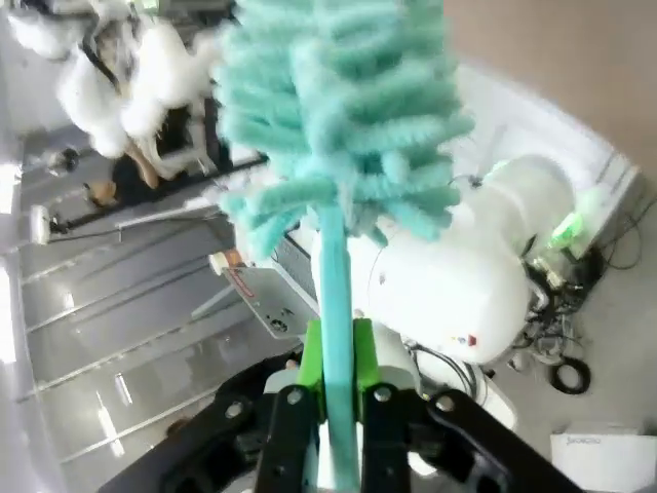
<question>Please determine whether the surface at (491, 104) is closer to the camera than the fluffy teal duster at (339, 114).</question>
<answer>Nope</answer>
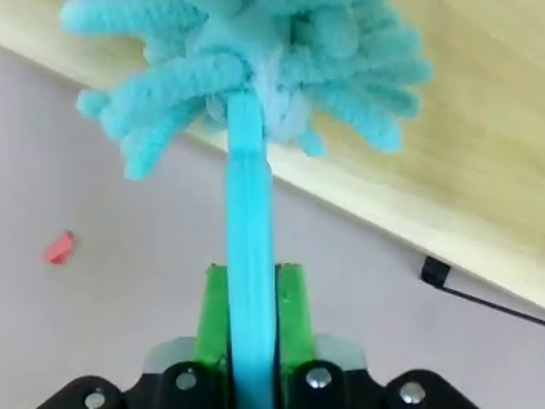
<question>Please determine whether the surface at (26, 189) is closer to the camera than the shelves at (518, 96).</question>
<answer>Nope</answer>
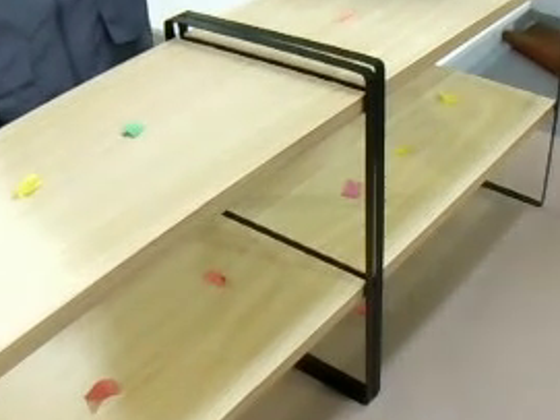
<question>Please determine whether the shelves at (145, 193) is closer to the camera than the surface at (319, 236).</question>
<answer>Yep</answer>
